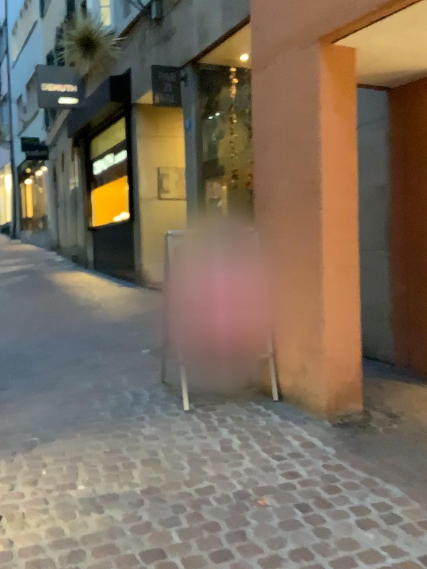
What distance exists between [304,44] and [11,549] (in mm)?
3079

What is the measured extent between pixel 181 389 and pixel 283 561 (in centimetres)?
189

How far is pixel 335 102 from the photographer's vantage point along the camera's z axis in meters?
3.89

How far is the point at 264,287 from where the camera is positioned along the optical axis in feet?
14.2

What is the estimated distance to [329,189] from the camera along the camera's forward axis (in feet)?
12.9

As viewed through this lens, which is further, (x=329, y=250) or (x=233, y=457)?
(x=329, y=250)

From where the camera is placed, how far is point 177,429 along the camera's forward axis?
149 inches

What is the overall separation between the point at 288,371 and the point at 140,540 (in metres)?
1.83

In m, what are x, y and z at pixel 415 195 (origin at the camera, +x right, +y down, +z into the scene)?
(1.45, -0.64, 4.78)

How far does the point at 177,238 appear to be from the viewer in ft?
14.4

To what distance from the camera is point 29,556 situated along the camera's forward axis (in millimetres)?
2454

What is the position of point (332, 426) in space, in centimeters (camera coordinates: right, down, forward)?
(68, 81, 380)

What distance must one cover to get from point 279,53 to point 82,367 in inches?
104

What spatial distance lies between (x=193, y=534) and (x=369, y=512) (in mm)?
741

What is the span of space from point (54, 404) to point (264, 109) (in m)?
2.34

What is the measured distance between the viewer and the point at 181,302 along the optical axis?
14.2 feet

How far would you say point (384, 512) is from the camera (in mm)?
2766

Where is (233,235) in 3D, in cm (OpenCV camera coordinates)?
(13, -33, 443)

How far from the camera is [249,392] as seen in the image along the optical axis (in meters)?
4.45
